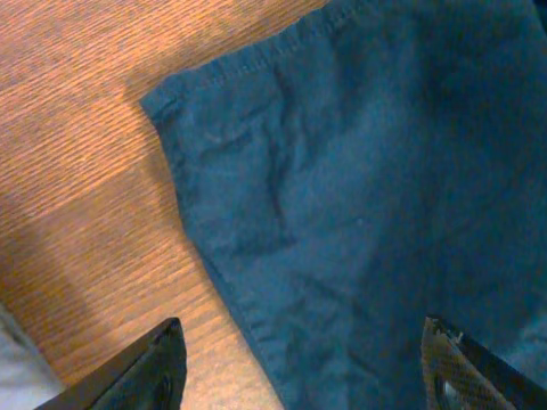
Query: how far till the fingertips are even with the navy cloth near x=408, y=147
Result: ~0.116 meters.
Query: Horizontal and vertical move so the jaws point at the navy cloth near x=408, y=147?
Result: 0.054 meters to the right, 0.015 meters up.
